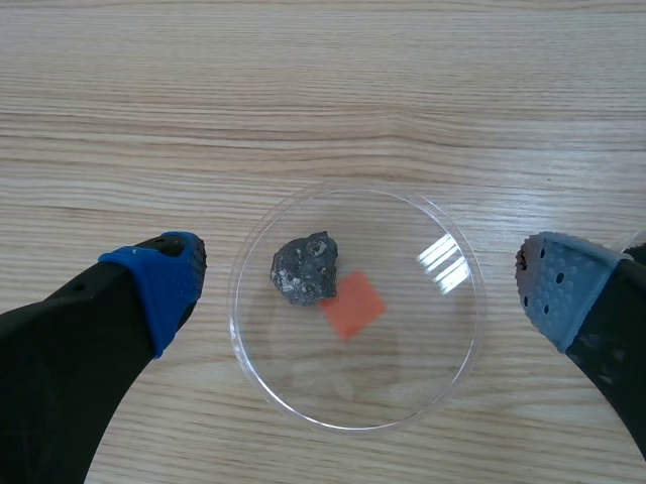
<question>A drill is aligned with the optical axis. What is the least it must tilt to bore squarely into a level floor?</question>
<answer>18 degrees</answer>
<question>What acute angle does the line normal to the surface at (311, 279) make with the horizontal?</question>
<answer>81 degrees</answer>
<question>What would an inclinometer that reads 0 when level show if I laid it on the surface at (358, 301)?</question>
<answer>1 degree</answer>
